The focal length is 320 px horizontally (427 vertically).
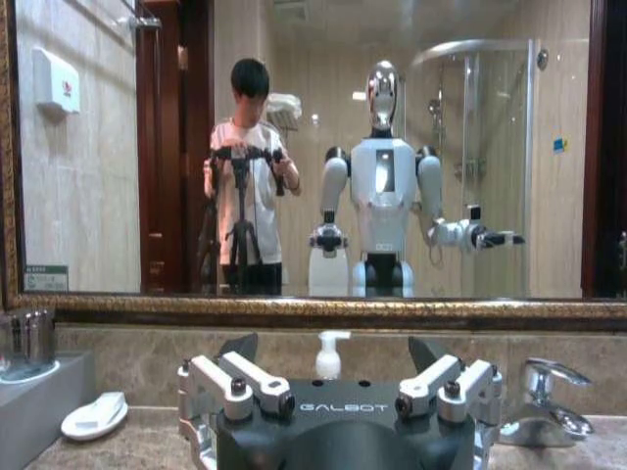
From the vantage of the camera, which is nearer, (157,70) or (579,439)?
(579,439)

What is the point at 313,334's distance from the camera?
61.6 cm

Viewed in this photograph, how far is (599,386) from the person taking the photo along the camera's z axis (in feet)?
1.95

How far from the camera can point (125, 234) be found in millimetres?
1123

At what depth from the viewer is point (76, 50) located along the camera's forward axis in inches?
36.77

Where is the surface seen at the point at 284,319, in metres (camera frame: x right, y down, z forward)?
(-0.063, 0.118, 0.616)

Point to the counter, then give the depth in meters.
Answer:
[152, 446], 0.529 meters

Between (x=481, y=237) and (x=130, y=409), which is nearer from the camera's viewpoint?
(x=130, y=409)

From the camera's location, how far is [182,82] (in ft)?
6.18

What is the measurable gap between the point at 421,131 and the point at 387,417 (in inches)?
100.66

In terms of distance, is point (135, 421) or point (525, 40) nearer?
point (135, 421)

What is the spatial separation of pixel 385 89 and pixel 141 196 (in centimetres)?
95.6

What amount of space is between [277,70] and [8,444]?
2.50m

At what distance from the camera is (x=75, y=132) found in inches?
36.20

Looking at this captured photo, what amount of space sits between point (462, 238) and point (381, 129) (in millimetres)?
435

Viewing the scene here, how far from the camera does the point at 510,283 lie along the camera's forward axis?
230.5 cm

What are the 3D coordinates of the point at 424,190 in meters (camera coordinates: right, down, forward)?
(0.421, -0.142, 1.233)

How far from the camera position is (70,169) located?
89.7 cm
